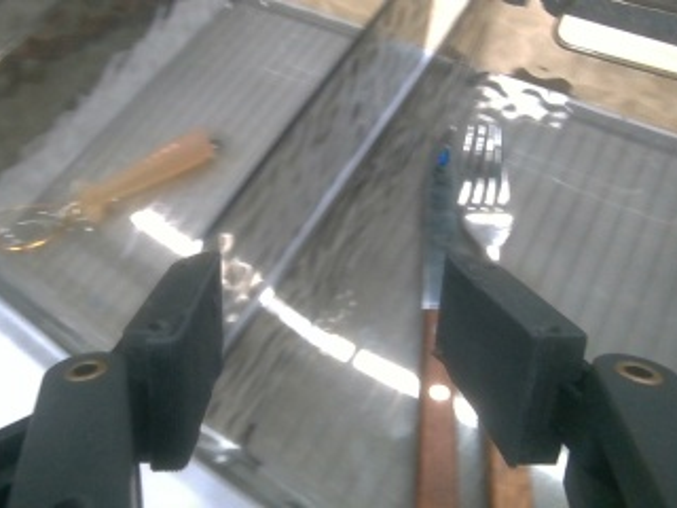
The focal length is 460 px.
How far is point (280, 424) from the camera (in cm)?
20.0
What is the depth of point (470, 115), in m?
0.26
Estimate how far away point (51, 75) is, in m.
0.25
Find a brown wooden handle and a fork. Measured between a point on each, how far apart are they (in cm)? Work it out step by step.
Brown wooden handle: pixel (189, 153), depth ≈ 25.7 cm
Fork: pixel (485, 195), depth ≈ 24.0 cm
Offset across the image ≈ 16.0 cm
Depth offset = 25.7 − 24.0 = 1.7 cm
Total distance = √(offset across the image² + depth offset²) = √(16.0² + 1.7²) = 16.1 cm
